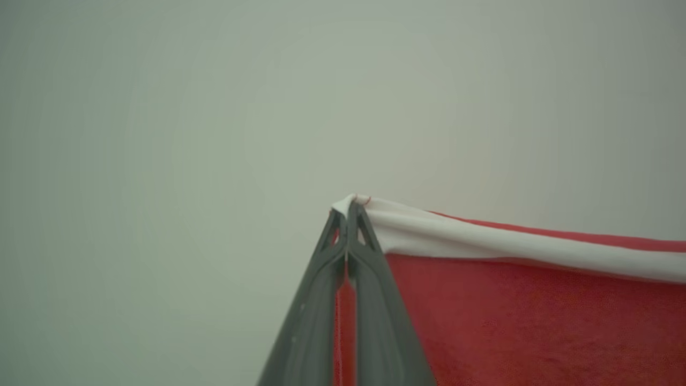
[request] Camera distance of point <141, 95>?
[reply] 0.266 meters
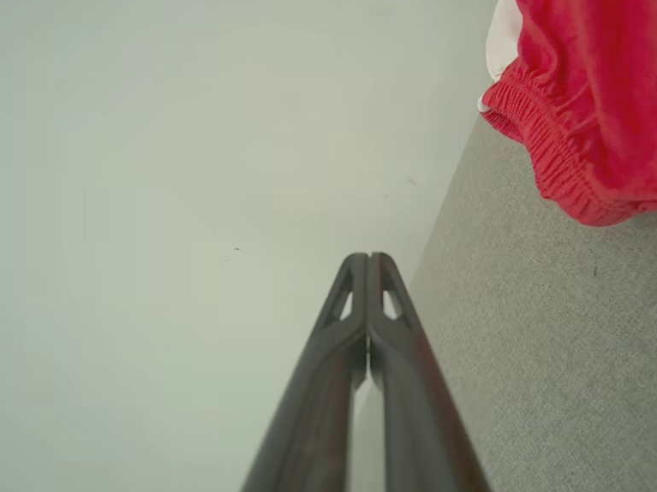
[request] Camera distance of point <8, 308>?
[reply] 0.791 meters
